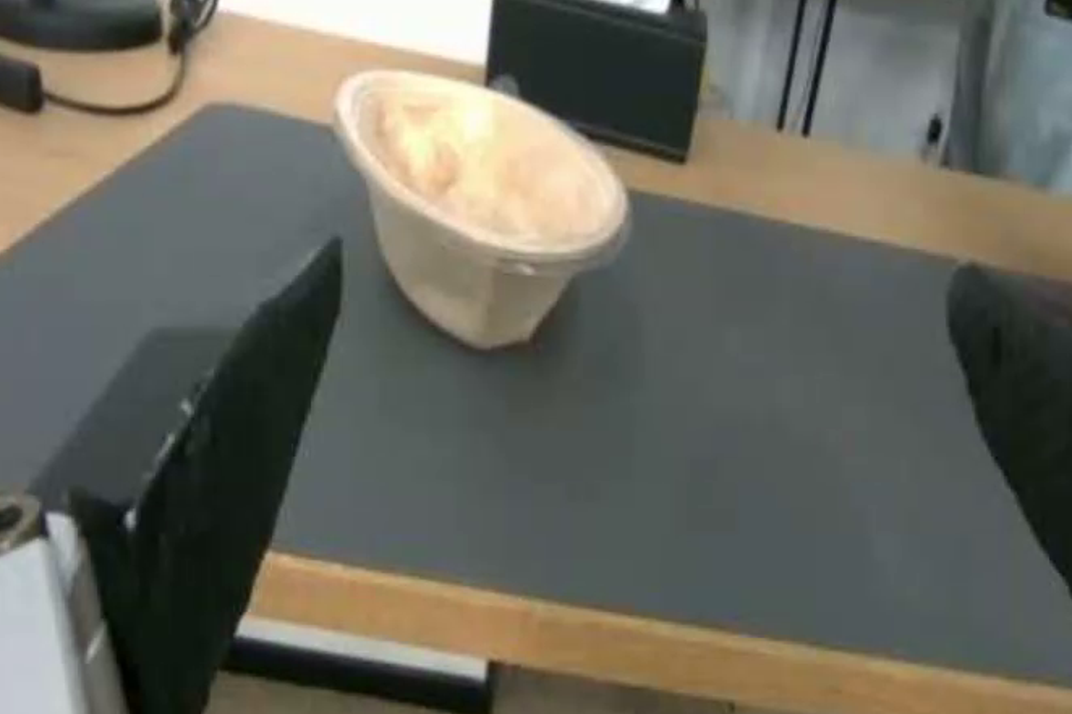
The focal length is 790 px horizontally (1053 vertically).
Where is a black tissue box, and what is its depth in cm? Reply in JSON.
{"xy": [612, 67], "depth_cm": 72.9}
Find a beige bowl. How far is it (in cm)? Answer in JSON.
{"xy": [494, 201], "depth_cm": 49.7}
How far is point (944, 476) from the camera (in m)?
0.412
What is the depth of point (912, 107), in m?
3.374
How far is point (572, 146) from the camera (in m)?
0.485
